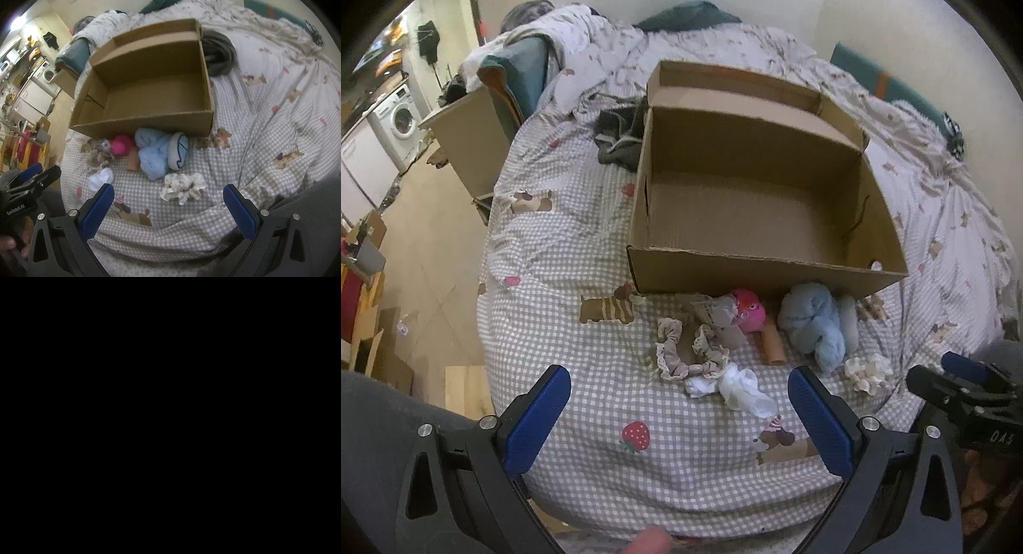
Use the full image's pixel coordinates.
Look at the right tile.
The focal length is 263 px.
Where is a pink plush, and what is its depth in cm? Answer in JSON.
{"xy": [750, 315], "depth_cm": 22.2}
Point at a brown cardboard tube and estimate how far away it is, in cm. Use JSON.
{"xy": [773, 349], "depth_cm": 23.4}
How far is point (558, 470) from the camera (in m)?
0.175
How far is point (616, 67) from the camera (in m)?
0.562
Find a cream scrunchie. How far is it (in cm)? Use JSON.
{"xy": [867, 371], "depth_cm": 19.7}
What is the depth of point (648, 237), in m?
0.294
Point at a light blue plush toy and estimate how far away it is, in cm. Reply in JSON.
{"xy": [813, 325], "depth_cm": 22.1}
